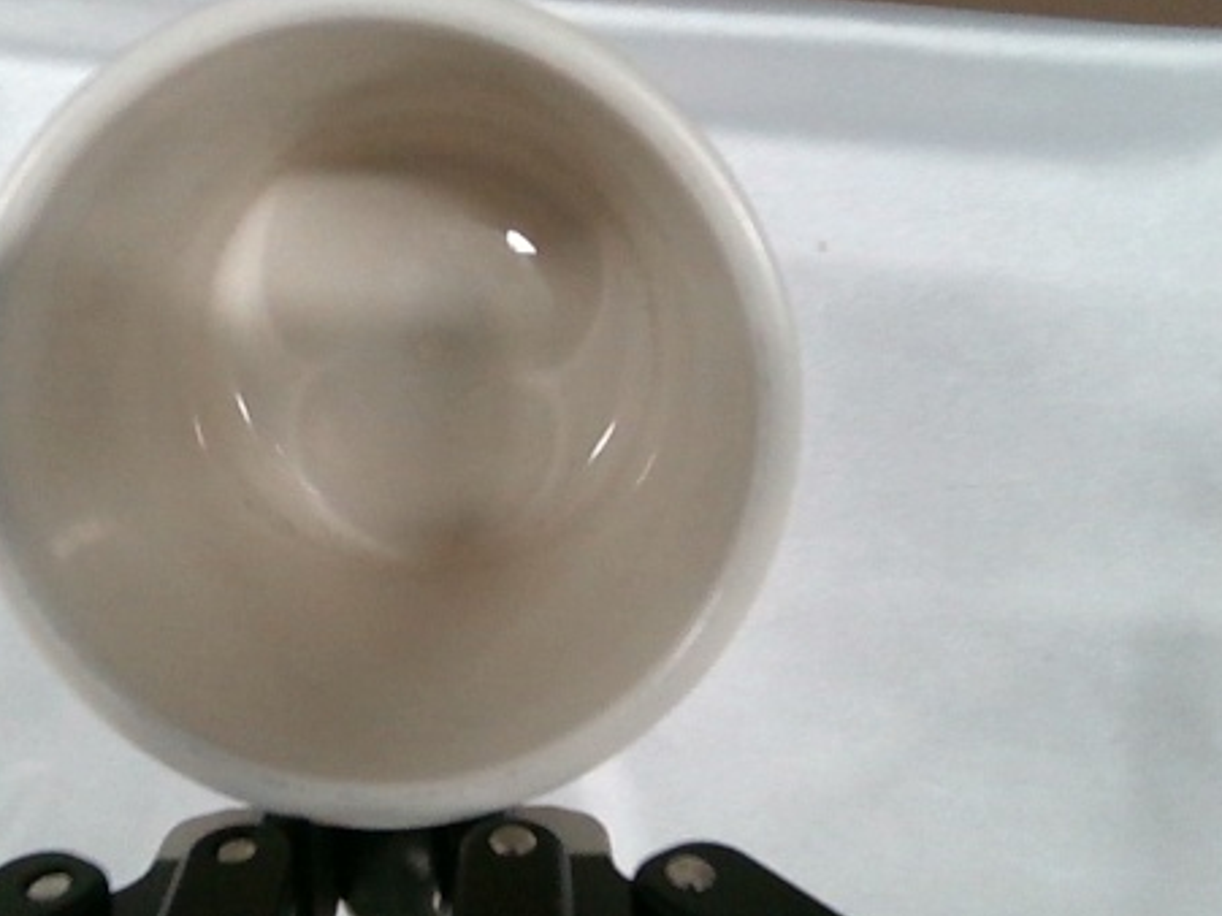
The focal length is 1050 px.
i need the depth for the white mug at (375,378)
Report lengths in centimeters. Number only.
19.7

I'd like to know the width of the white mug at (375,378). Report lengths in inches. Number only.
4.5

